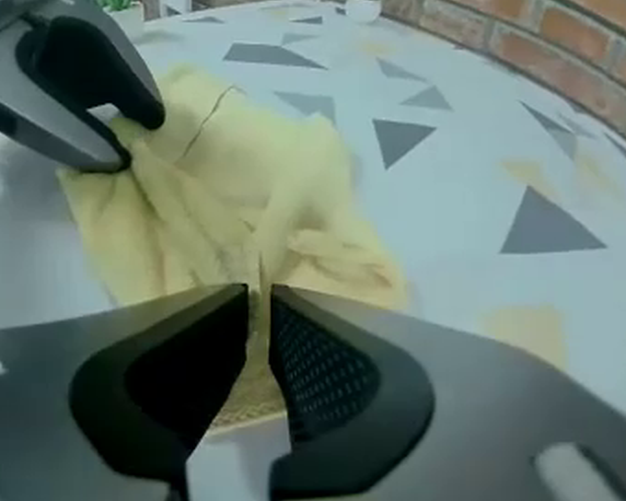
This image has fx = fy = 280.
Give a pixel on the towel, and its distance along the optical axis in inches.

(x=243, y=190), 6 in

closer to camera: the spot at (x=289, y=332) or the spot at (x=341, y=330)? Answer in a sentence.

Of the spot at (x=341, y=330) and the spot at (x=289, y=332), the one nearer the lens is the spot at (x=341, y=330).

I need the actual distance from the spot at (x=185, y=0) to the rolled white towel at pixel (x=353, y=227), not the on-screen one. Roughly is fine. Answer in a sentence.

I can't find the rolled white towel in this picture.

